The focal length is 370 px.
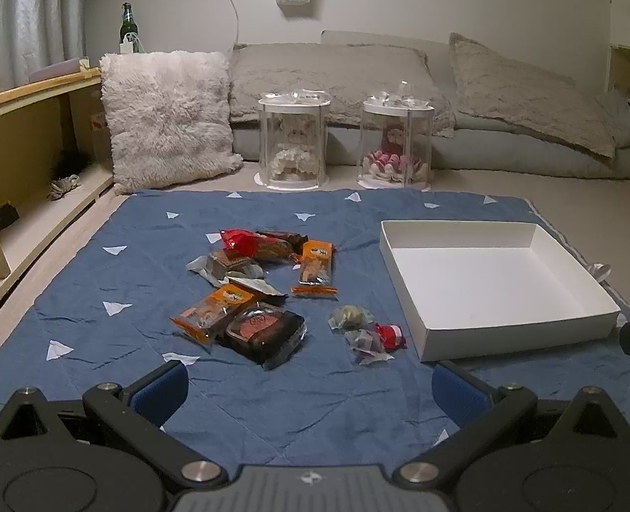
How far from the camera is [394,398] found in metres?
0.352

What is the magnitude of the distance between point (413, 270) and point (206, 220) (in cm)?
39.1

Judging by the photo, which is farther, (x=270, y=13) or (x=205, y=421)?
(x=270, y=13)

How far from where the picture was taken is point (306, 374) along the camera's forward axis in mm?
378

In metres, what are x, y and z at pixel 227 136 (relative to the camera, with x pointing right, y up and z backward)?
(-0.234, 0.324, -0.948)

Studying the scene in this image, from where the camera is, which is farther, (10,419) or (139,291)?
(139,291)

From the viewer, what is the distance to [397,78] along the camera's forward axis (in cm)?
108.3

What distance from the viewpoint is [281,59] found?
1.097m

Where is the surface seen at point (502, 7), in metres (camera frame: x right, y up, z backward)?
(0.772, 1.042, -1.132)

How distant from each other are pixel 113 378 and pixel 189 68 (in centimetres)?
79.0

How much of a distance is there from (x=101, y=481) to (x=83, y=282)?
1.706ft

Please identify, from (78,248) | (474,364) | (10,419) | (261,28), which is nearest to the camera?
(10,419)

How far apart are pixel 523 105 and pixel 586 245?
24.82 inches

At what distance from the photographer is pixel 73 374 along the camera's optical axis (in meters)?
0.324

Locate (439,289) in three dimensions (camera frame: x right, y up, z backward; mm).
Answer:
(182, -48, -520)

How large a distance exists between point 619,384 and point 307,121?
834 mm

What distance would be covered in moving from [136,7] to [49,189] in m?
0.832

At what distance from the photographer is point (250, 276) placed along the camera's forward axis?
547 millimetres

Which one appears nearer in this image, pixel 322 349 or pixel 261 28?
pixel 322 349

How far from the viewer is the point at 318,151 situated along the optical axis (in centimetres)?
90.6

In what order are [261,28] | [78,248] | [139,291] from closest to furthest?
[139,291] < [78,248] < [261,28]

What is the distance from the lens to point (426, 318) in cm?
46.5

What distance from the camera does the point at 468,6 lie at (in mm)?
1141
